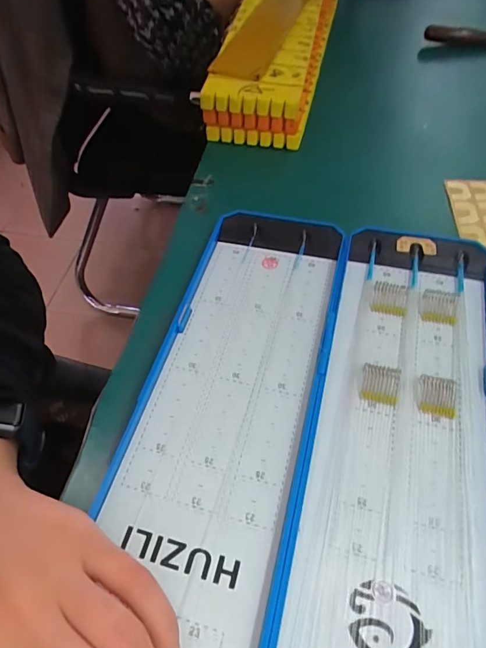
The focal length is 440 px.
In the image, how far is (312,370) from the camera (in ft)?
0.781

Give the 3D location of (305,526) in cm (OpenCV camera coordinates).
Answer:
(2.7, 9.0, 19.3)

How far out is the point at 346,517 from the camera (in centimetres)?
19.6

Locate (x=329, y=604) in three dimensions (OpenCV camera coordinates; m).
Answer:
(0.035, 0.113, 0.175)

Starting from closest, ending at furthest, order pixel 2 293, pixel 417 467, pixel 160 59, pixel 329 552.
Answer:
pixel 329 552 < pixel 417 467 < pixel 2 293 < pixel 160 59

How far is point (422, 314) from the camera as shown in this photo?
26.5 centimetres

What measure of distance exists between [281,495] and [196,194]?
23.7 cm

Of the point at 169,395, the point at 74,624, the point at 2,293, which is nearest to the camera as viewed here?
the point at 74,624

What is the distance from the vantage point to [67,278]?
3.815ft

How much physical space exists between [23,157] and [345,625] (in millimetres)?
946

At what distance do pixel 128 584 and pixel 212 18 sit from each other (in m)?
0.667

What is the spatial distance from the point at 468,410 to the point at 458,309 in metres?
0.066

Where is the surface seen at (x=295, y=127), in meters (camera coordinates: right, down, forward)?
(0.042, -0.159, 0.371)

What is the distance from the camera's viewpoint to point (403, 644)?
6.58 inches

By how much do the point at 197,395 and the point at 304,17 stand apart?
431mm

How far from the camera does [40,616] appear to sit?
13.5cm

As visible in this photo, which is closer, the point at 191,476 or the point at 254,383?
the point at 191,476

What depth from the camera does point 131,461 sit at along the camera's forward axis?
0.209 meters

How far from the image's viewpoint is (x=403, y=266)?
287 millimetres

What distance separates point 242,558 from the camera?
18.4cm

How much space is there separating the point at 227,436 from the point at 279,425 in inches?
1.05

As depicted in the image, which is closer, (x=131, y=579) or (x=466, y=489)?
(x=131, y=579)
